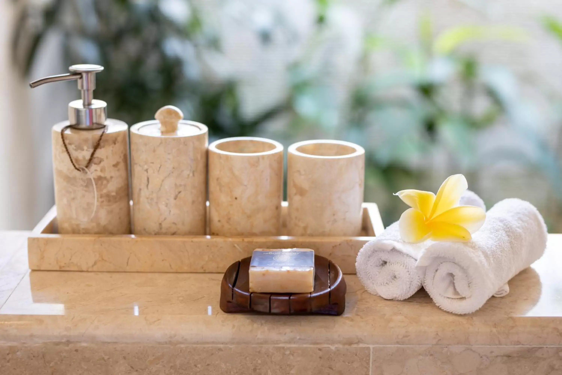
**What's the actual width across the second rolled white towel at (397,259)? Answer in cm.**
Just about 6.3 cm.

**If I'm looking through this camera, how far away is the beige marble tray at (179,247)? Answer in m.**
The camera is 0.920 m from the beige marble tray at (179,247).

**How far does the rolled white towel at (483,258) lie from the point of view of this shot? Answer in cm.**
About 82.8 cm.

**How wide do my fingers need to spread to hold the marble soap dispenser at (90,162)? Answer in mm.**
I'd put it at 74 mm.

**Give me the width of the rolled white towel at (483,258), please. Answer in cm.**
Maybe 5.8 cm.

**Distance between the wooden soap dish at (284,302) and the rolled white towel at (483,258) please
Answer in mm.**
The distance is about 184 mm.

